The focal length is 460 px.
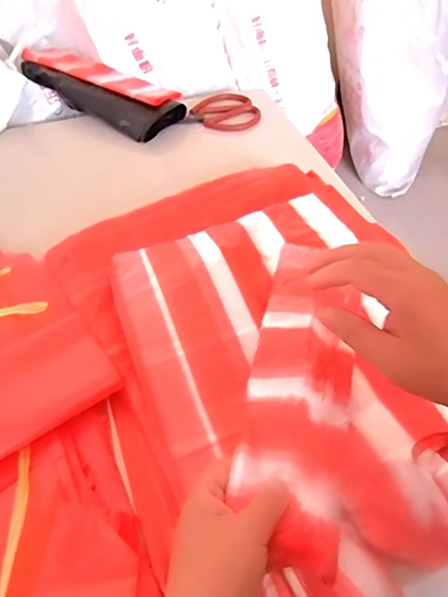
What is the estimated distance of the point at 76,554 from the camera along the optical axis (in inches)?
14.24

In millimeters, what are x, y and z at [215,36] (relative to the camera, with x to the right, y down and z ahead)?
(-16, -516, 906)

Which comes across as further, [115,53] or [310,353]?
[115,53]

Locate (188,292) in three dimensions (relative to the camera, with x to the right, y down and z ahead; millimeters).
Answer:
(-38, -6, 488)

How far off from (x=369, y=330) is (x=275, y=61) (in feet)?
2.953

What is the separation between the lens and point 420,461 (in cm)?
39.7

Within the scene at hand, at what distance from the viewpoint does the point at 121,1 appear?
0.796 metres

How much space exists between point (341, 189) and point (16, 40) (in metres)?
0.719

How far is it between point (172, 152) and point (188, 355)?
40.5 cm

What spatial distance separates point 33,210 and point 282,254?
0.369 m

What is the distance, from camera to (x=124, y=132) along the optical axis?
78.4 cm

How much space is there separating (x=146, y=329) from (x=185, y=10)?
0.679 metres

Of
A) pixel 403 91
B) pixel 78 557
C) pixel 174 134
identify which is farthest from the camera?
pixel 403 91

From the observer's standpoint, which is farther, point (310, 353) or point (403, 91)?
point (403, 91)

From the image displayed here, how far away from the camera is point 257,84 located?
3.413 ft

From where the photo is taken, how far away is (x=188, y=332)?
1.530 feet

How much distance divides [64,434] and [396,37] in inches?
45.84

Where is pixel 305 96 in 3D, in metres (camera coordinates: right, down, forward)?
(0.194, -0.477, 1.086)

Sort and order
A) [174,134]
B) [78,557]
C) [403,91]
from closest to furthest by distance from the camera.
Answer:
[78,557]
[174,134]
[403,91]

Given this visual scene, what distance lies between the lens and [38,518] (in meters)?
0.372

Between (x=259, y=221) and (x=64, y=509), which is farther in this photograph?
(x=259, y=221)

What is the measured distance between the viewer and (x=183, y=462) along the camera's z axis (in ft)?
1.309

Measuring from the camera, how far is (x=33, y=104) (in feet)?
2.648
